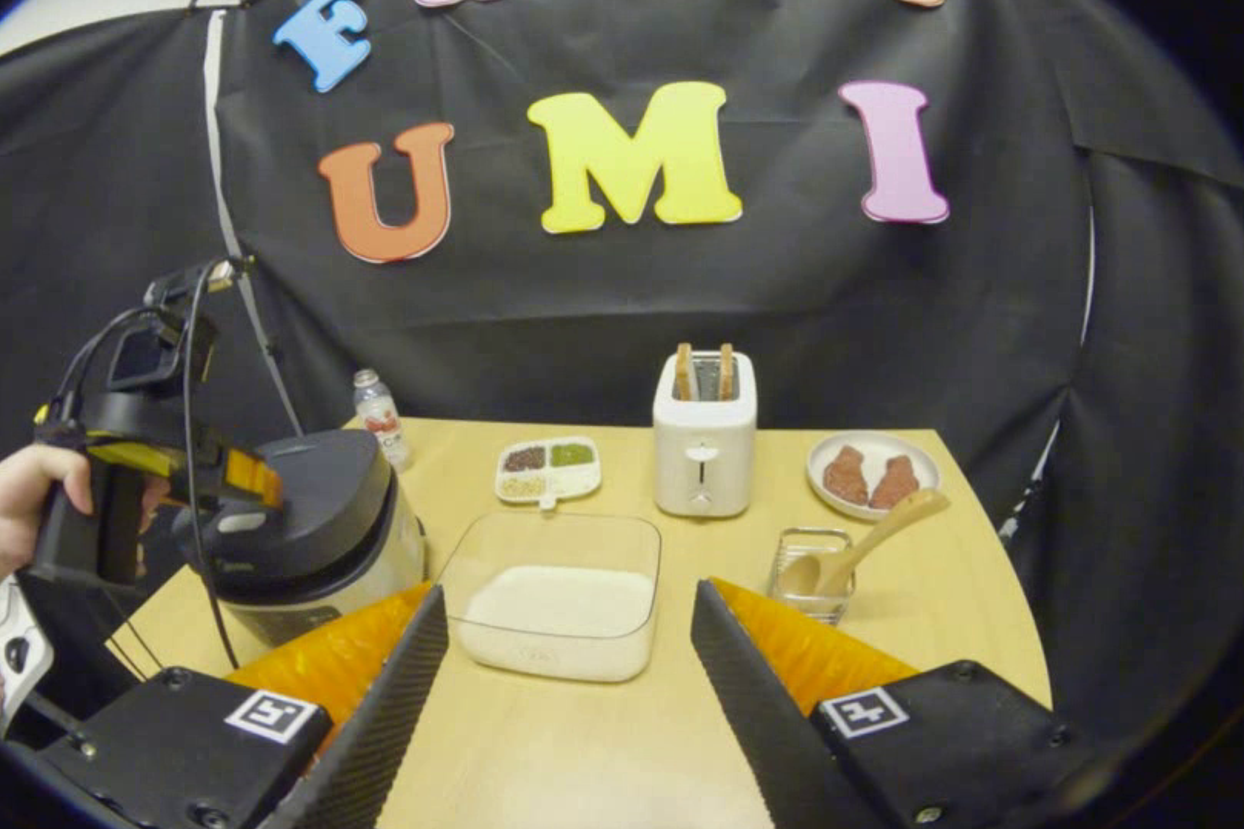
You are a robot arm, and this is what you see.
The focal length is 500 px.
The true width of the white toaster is 0.121 m.
